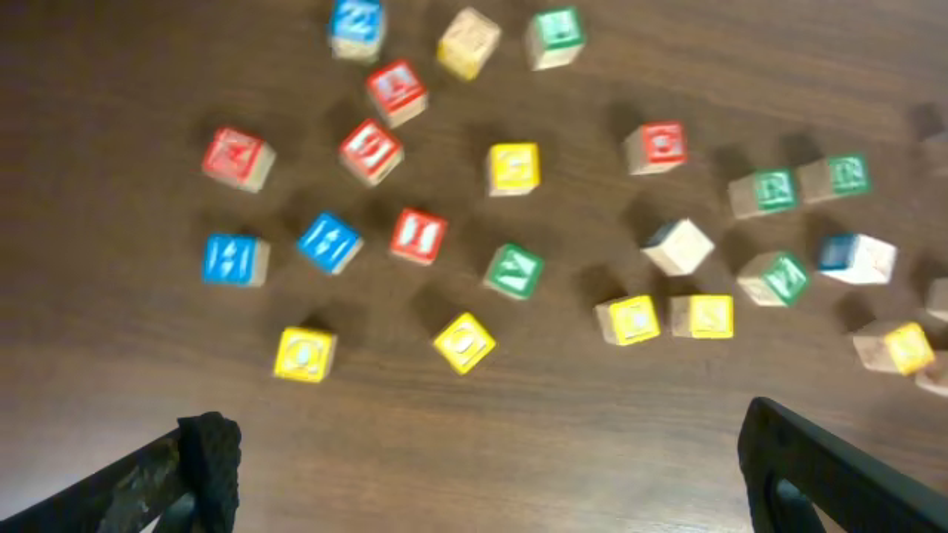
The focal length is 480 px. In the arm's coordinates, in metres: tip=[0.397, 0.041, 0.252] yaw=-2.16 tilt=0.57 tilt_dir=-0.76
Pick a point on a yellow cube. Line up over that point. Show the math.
Yellow cube: at (465, 342)
Where the gripper would land: (432, 350)
Gap right in the picture ~ 0.021 m
Gap up in the picture ~ 0.008 m
Picture right, in the arm's axes = (cos(yaw), sin(yaw)) = (cos(-2.16), sin(-2.16)) = (-0.556, -0.831)
Picture up, in the arm's axes = (-sin(yaw), cos(yaw)) = (0.831, -0.556)
Move = gap right * picture right + gap up * picture up = 0.021 * (-0.556, -0.831) + 0.008 * (0.831, -0.556) = (-0.005, -0.022) m
Goal = tip + move = (0.397, 0.041) + (-0.005, -0.022) = (0.392, 0.019) m
Length of the move = sqrt((-0.005)**2 + (-0.022)**2) = 0.023 m
Lined up before the move (within 0.02 m)? 0.023 >= 0.02, so no
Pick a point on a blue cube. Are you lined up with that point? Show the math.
Blue cube: at (331, 243)
Where the gripper would land: (432, 350)
Gap right in the picture ~ -0.069 m
Gap up in the picture ~ 0.073 m
Picture right, in the arm's axes = (cos(yaw), sin(yaw)) = (cos(-2.16), sin(-2.16)) = (-0.556, -0.831)
Picture up, in the arm's axes = (-sin(yaw), cos(yaw)) = (0.831, -0.556)
Move = gap right * picture right + gap up * picture up = -0.069 * (-0.556, -0.831) + 0.073 * (0.831, -0.556) = (0.099, 0.017) m
Goal = tip + move = (0.397, 0.041) + (0.099, 0.017) = (0.496, 0.058) m
Length of the move = sqrt(0.099**2 + 0.017**2) = 0.100 m
Lined up (within 0.02 m)? 0.100 >= 0.02, so no
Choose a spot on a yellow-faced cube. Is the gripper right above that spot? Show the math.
Yellow-faced cube: at (514, 157)
Where the gripper would land: (432, 350)
Gap right in the picture ~ 0.055 m
Gap up in the picture ~ 0.138 m
Picture right, in the arm's axes = (cos(yaw), sin(yaw)) = (cos(-2.16), sin(-2.16)) = (-0.556, -0.831)
Picture up, in the arm's axes = (-sin(yaw), cos(yaw)) = (0.831, -0.556)
Move = gap right * picture right + gap up * picture up = 0.055 * (-0.556, -0.831) + 0.138 * (0.831, -0.556) = (0.084, -0.122) m
Goal = tip + move = (0.397, 0.041) + (0.084, -0.122) = (0.481, -0.081) m
Length of the move = sqrt(0.084**2 + (-0.122)**2) = 0.148 m
Lined up (within 0.02 m)? 0.148 >= 0.02, so no
